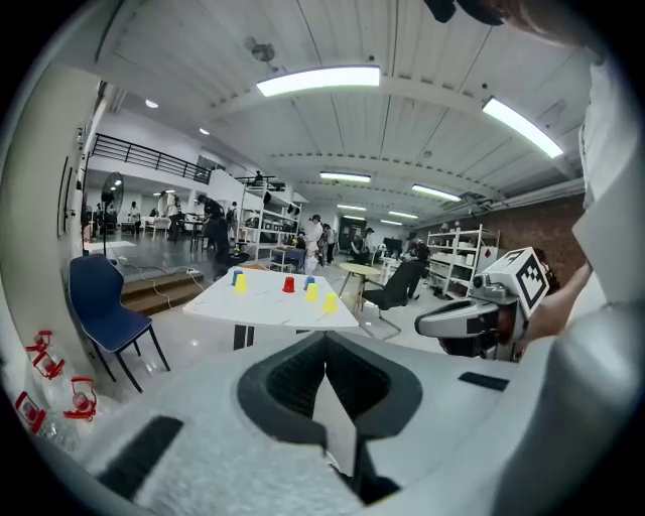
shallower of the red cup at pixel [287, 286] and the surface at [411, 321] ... The red cup at pixel [287, 286].
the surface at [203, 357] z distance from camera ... 3.2 ft.
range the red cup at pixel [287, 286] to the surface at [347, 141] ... 9.5 ft.
